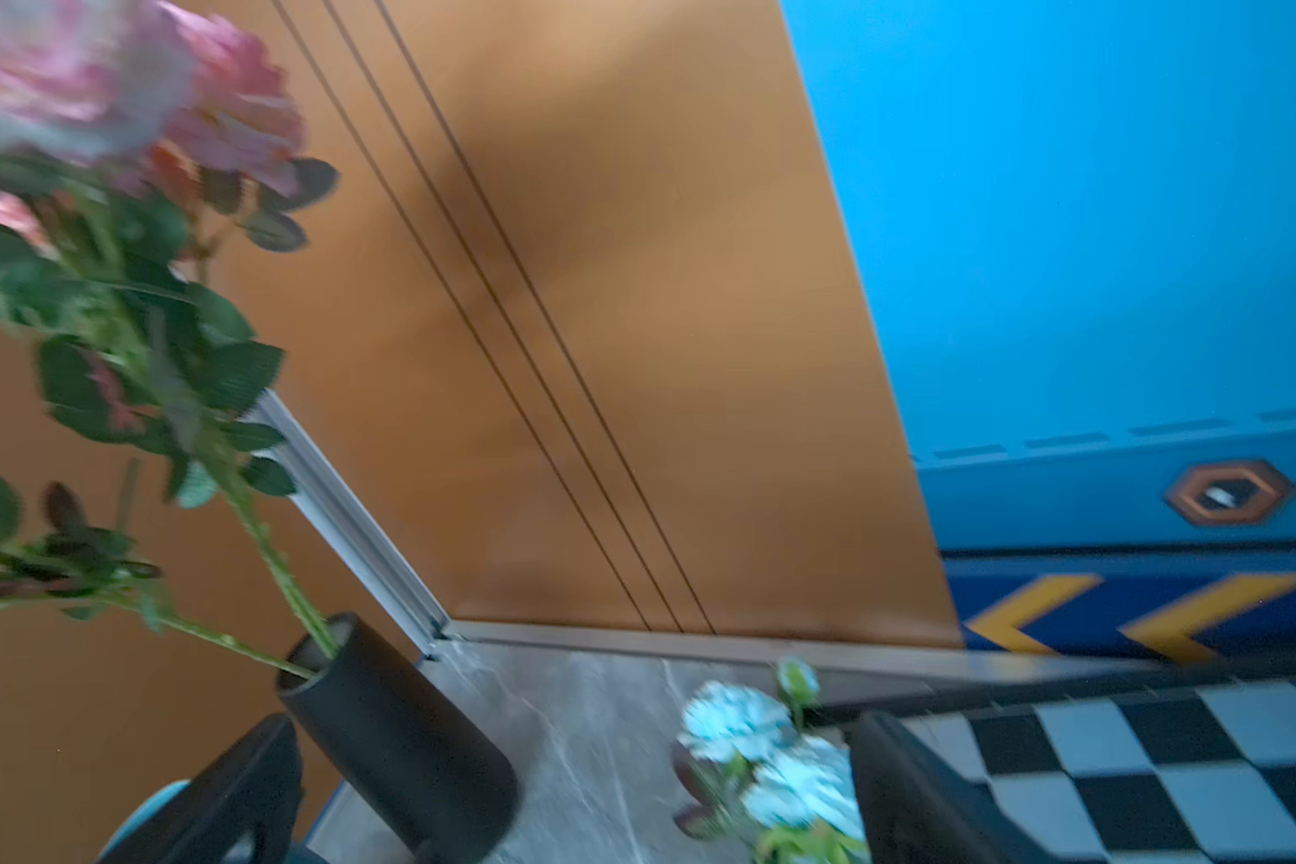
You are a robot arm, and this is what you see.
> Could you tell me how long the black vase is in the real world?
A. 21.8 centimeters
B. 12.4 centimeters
A.
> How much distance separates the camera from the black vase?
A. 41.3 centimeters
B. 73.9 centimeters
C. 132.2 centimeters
A.
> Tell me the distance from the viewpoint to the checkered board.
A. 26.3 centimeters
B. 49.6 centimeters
A.
